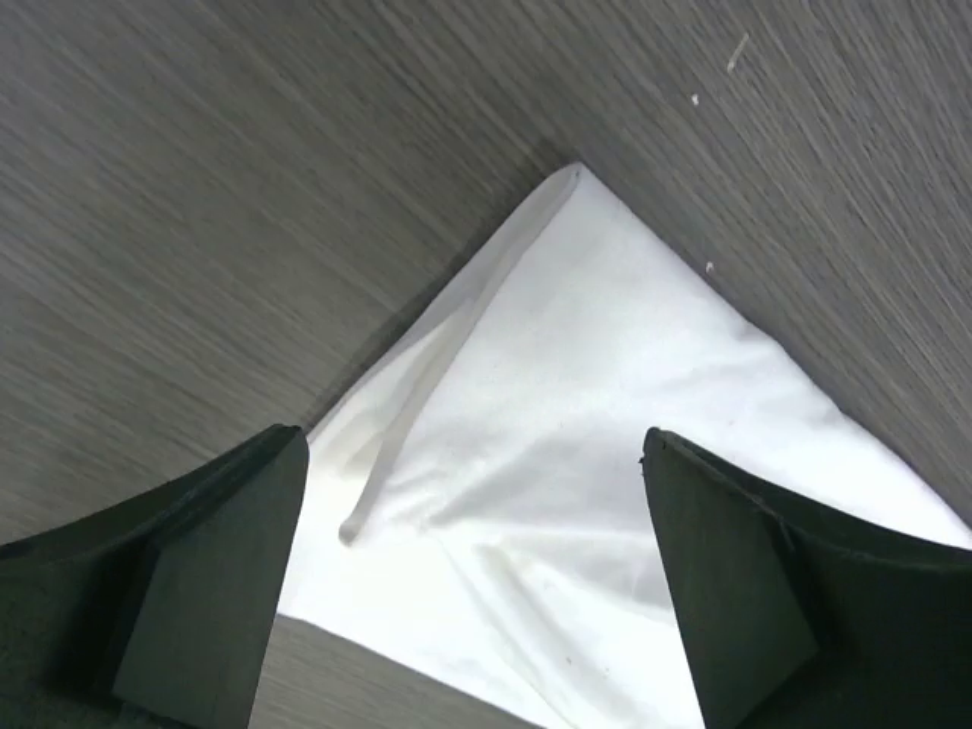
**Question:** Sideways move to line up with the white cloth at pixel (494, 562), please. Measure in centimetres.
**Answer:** right 0.6 centimeters

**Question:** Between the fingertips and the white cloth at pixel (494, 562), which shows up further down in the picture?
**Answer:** the white cloth at pixel (494, 562)

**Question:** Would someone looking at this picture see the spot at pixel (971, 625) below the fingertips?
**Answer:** yes

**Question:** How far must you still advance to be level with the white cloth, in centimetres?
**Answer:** 1.1 centimeters

